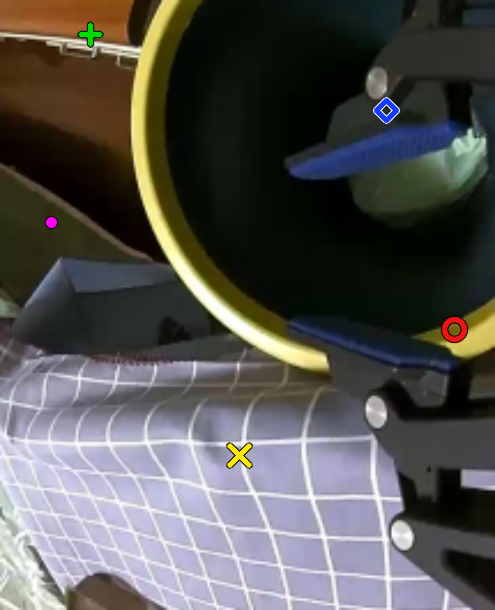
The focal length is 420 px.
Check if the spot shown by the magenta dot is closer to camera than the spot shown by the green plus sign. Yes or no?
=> no
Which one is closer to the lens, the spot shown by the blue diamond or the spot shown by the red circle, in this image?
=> the spot shown by the blue diamond
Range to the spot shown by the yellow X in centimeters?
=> 17.2 cm
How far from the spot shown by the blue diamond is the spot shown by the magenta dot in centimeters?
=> 99.2 cm
